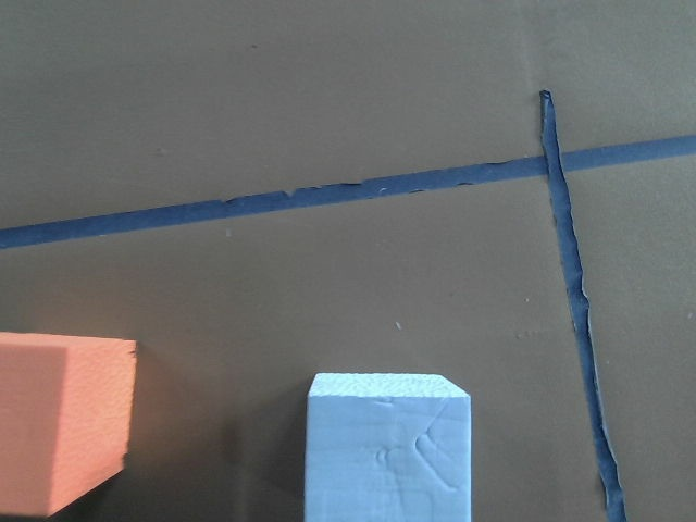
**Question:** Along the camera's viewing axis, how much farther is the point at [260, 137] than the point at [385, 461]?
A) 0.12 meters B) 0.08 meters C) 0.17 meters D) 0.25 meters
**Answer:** B) 0.08 meters

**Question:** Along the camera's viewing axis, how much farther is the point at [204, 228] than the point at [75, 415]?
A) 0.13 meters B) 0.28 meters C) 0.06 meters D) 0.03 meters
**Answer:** C) 0.06 meters

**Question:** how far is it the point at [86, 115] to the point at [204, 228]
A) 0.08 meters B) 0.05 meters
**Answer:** A) 0.08 meters

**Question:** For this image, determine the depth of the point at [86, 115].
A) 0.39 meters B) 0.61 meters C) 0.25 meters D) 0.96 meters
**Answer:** C) 0.25 meters

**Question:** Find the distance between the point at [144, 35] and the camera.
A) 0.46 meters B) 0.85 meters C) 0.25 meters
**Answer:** C) 0.25 meters

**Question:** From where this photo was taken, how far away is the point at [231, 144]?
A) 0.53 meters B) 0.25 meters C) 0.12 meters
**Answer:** B) 0.25 meters

